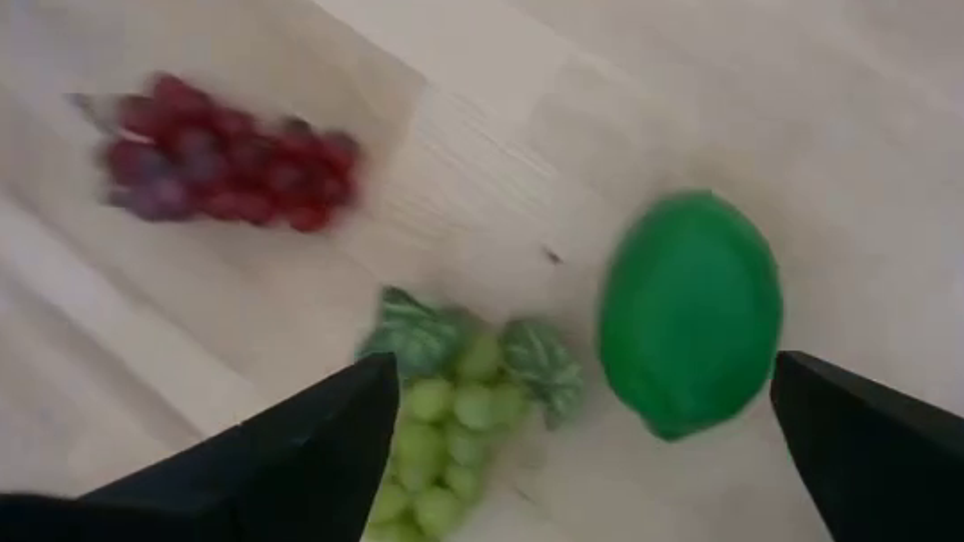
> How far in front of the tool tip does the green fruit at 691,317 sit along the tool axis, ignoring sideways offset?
2.8 in
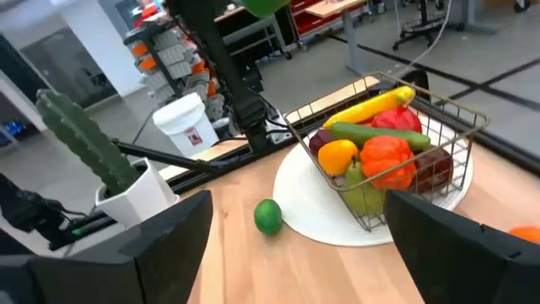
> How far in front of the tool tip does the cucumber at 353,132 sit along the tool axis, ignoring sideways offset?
13.2 in
